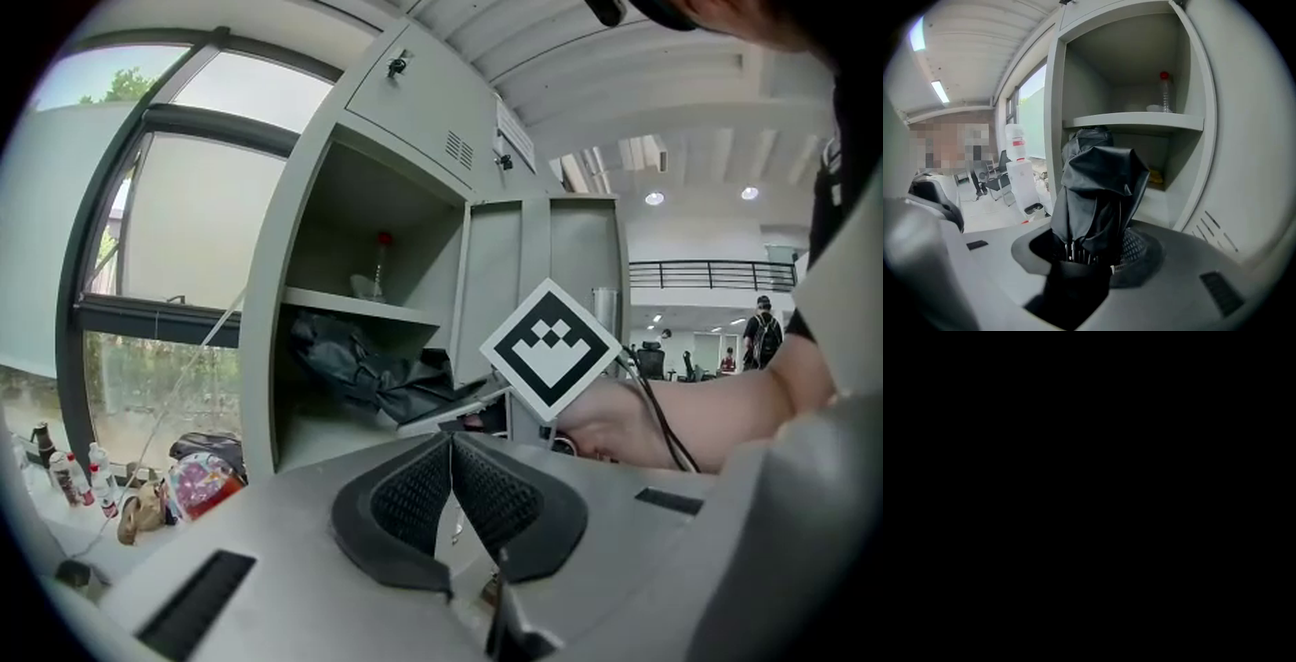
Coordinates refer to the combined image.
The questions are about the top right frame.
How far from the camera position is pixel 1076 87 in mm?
211

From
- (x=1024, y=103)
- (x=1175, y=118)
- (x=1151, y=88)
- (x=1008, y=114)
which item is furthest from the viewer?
(x=1008, y=114)

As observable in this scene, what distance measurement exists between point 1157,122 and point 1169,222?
20.9 cm

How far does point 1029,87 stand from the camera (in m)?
1.528

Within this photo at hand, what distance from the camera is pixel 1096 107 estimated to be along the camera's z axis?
314 millimetres

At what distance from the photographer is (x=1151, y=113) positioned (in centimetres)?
12.8

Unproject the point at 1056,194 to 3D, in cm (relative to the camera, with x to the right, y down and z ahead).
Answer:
(-8.1, 7.0, 23.0)

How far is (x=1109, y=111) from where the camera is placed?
1.339 ft

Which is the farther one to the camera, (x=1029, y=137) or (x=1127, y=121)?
(x=1029, y=137)

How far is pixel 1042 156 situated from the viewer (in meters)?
1.611

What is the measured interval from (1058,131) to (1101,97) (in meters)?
0.251

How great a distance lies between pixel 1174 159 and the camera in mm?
251

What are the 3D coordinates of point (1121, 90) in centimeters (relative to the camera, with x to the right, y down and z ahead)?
(15.8, -37.5, 39.7)

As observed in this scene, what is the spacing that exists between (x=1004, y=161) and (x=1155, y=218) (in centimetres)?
233.2

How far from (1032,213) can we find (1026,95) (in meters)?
2.343

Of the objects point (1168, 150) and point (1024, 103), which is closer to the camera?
point (1168, 150)

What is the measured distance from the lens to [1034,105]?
148.4cm

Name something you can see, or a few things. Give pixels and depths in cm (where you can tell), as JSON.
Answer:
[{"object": "bottle", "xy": [1164, 90], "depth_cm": 25.3}, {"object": "umbrella", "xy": [1099, 188]}, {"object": "shelf", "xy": [1141, 120], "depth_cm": 14.0}]
